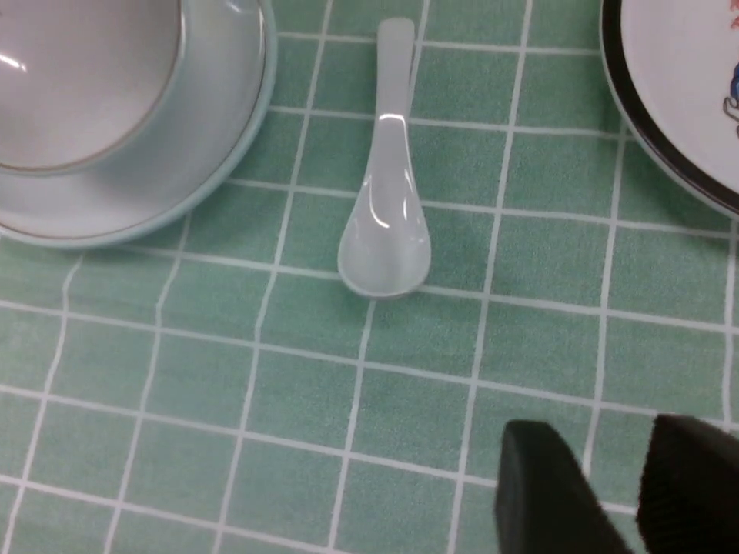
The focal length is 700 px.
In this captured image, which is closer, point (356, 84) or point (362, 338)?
point (362, 338)

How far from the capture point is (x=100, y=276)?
324 millimetres

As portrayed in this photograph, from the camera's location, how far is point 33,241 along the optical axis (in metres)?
0.315

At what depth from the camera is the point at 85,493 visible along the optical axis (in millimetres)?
300

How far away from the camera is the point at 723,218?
0.966ft

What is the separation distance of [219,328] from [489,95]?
0.162m

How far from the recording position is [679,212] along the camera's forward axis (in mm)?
297

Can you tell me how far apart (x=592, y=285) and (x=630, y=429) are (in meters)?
0.060

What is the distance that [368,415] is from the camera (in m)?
0.292

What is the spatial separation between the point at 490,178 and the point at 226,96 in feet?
0.418

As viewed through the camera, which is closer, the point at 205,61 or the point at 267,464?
the point at 267,464

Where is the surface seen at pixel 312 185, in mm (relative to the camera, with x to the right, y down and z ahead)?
(-26, -42, 321)

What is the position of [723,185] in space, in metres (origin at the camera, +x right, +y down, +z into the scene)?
(0.137, -0.036, 0.278)

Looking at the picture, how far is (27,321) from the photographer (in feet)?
1.061

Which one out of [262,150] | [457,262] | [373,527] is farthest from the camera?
[262,150]

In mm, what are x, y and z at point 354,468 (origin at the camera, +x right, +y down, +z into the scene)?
(-6, 79, 288)

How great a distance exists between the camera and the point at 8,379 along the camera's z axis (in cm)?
31.7

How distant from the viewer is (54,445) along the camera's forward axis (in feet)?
1.007

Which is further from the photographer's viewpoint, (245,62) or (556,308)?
(245,62)

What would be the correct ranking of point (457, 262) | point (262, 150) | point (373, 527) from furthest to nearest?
point (262, 150) > point (457, 262) > point (373, 527)

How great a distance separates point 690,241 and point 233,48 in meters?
0.221

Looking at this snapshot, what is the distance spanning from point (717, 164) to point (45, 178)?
27.9cm

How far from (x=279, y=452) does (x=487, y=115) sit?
17.5cm
